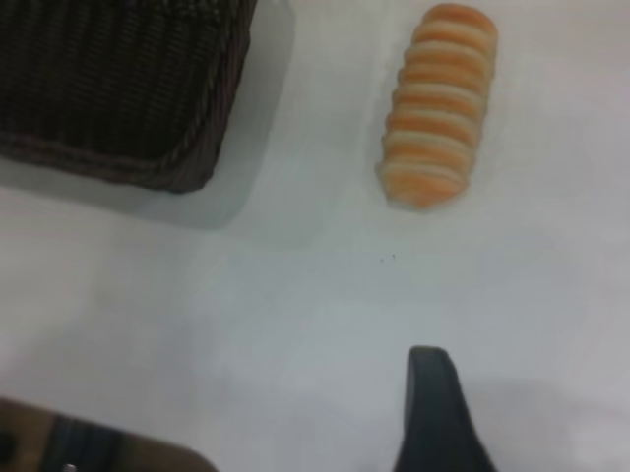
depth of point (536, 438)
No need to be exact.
Approximately 0.38m
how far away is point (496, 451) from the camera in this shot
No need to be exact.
Approximately 0.38m
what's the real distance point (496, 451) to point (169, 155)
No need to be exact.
Approximately 0.27m
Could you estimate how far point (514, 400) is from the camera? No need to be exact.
Approximately 0.39m
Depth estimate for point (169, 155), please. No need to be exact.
Approximately 0.35m
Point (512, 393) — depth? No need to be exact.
Approximately 0.39m
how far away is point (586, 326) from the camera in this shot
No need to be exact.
Approximately 0.39m
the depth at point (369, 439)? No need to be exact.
Approximately 0.39m
